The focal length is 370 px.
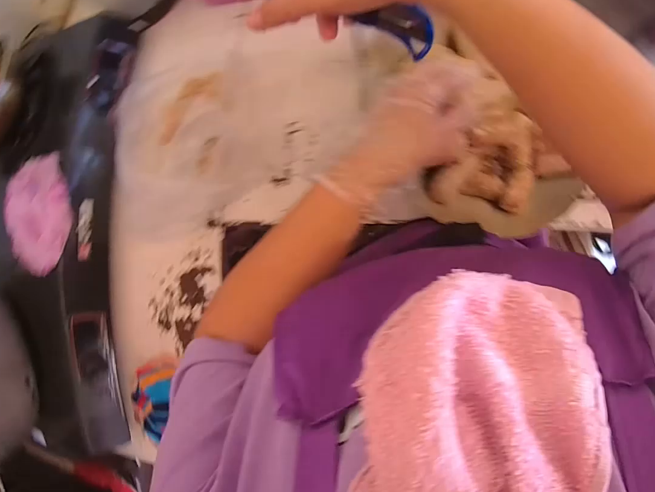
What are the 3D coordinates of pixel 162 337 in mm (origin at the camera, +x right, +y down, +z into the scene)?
(-267, 137, 535)

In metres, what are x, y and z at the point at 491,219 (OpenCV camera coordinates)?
(0.199, -0.035, 0.421)

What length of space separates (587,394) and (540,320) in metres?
0.04

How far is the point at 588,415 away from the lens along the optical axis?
99 millimetres

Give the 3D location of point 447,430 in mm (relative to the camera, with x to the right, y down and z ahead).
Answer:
(34, 56, 98)

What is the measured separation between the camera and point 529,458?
3.60 inches

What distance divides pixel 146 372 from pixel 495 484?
0.55 meters

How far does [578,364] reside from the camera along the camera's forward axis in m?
0.11

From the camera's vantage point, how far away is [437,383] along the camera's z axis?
0.349ft

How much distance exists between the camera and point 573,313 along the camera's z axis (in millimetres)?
153

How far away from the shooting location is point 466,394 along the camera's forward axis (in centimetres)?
12.4

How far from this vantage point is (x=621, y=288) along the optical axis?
0.17 meters

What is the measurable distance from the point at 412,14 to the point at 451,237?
0.687 feet

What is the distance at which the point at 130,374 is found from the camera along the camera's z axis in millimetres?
567

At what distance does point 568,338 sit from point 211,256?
0.48m

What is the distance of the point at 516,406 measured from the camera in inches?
4.18
